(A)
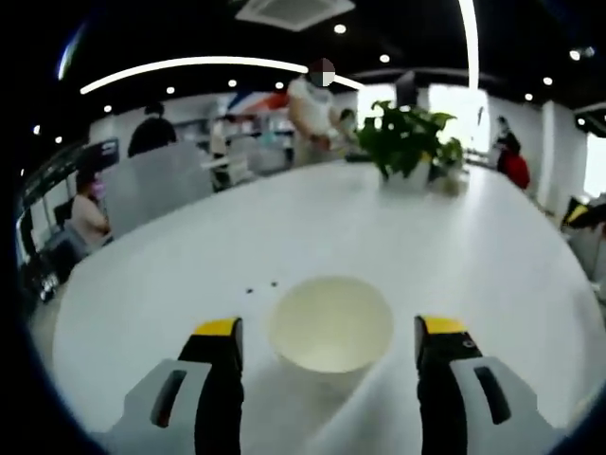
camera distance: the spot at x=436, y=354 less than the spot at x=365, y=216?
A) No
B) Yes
B
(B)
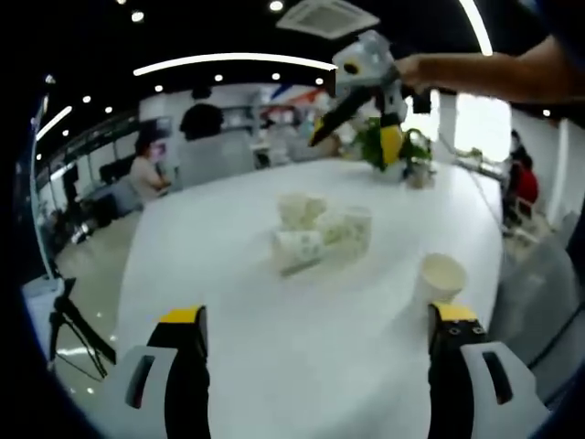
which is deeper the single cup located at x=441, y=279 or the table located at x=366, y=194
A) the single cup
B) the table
B
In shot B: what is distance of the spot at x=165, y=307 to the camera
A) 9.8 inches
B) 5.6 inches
A
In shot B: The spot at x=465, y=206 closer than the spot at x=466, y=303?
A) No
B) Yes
A
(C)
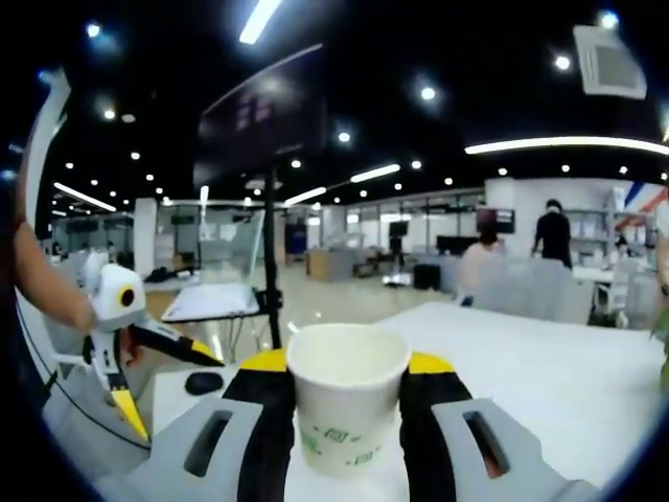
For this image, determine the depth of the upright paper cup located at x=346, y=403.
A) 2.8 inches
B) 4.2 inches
A
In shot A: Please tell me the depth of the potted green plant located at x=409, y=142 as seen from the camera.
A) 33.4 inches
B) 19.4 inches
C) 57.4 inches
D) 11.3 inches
B
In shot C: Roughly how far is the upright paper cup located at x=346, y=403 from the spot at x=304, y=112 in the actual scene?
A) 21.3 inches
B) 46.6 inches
A
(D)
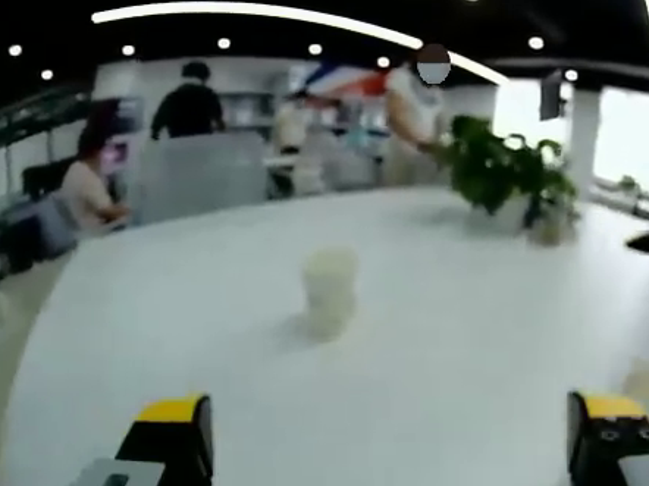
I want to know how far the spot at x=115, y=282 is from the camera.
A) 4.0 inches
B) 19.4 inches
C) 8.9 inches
B
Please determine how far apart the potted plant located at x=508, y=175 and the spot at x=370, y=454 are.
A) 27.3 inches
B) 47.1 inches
A
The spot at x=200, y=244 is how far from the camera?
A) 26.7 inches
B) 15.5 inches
A
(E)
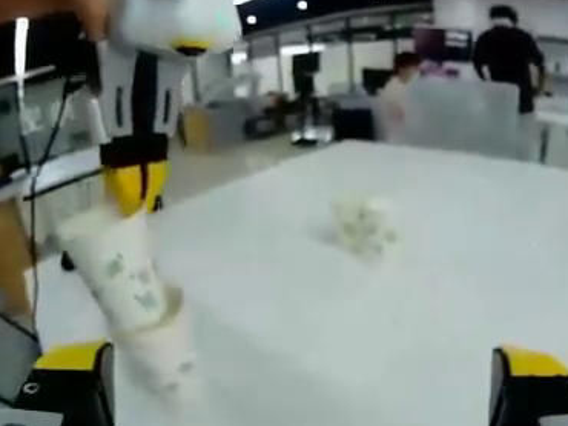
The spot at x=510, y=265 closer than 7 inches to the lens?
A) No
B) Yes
A
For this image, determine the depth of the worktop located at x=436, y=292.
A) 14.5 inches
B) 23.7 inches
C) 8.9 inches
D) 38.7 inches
A
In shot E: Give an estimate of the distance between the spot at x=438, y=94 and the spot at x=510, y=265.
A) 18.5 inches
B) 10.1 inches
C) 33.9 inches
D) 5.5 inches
C
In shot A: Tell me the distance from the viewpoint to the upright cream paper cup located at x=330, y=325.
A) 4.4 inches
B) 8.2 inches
A
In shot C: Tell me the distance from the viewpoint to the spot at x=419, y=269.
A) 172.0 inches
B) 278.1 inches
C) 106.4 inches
A
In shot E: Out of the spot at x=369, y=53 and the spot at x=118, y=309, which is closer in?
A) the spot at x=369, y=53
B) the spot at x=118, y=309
B
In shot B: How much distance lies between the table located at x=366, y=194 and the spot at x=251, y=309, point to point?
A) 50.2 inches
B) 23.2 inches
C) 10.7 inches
B
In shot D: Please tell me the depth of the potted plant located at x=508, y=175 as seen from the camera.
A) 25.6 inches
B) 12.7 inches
A
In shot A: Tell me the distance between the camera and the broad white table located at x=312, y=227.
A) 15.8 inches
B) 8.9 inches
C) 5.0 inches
A
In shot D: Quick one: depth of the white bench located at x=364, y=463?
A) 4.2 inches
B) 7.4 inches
B
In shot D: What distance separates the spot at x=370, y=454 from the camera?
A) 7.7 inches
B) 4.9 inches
A
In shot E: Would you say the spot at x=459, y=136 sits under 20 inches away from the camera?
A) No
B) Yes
A
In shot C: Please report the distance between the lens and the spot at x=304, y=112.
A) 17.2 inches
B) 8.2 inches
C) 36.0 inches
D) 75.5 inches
A
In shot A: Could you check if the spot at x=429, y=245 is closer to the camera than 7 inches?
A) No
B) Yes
A
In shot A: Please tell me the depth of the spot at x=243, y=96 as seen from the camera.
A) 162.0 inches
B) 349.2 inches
A
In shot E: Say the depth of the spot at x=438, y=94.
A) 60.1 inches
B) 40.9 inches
B
